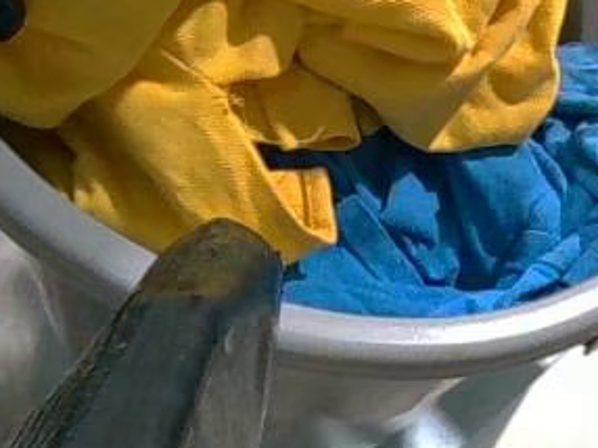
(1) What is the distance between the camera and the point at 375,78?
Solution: Roughly 29.9 cm.
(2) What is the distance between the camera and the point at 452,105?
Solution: Roughly 31.3 cm.
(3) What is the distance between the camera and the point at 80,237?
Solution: Roughly 23.4 cm.
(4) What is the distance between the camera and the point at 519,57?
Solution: Roughly 32.5 cm.
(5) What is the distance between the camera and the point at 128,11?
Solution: Roughly 24.8 cm.
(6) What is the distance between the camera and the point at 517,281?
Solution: Roughly 31.1 cm.
